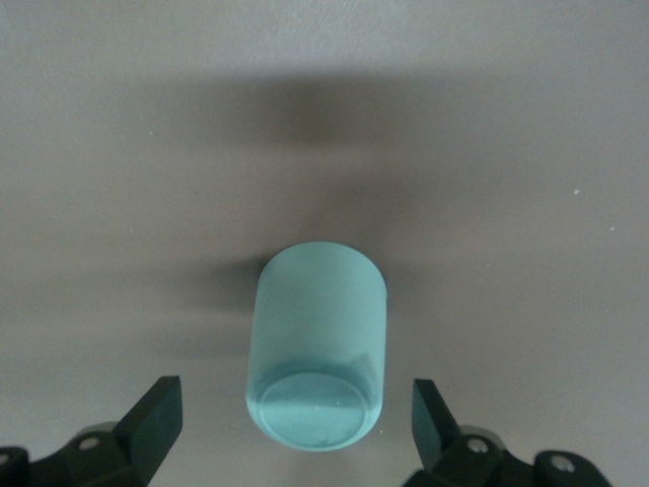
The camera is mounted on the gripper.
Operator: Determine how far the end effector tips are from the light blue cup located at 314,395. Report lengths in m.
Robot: I'd put it at 0.012 m.
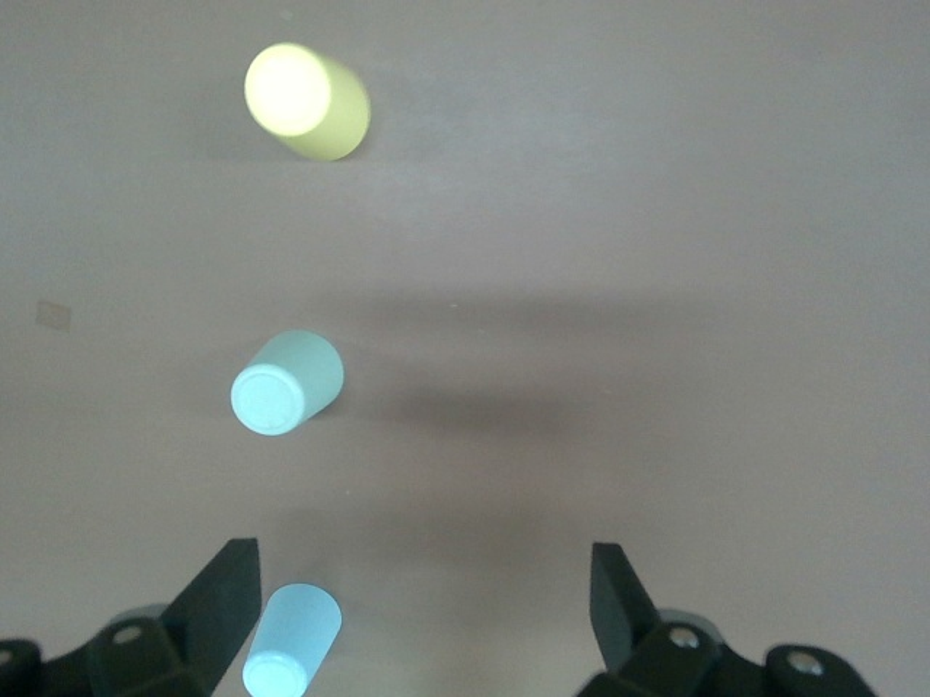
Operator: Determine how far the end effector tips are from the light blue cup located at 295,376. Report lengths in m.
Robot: I'd put it at 0.285 m.
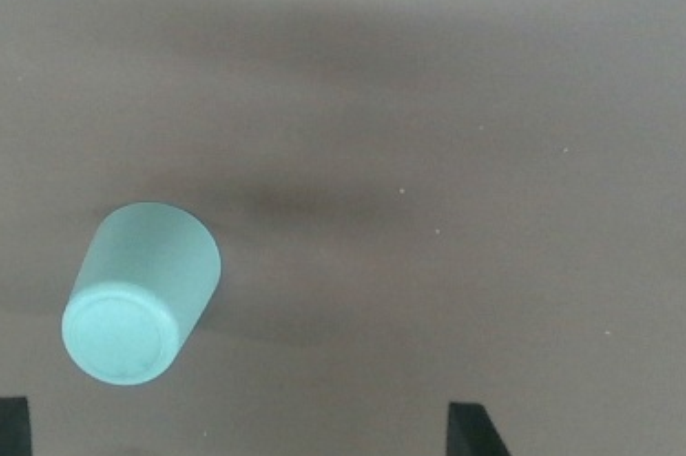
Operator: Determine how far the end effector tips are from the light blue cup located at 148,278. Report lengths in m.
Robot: I'd put it at 0.183 m.
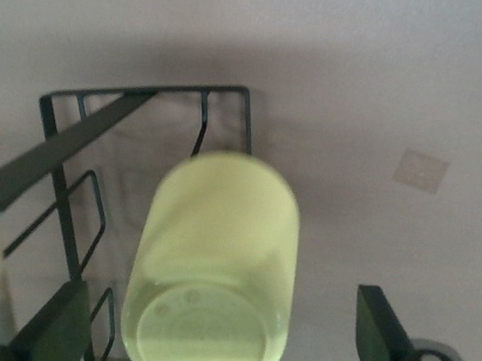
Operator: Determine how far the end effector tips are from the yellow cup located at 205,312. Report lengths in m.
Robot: I'd put it at 0.012 m.
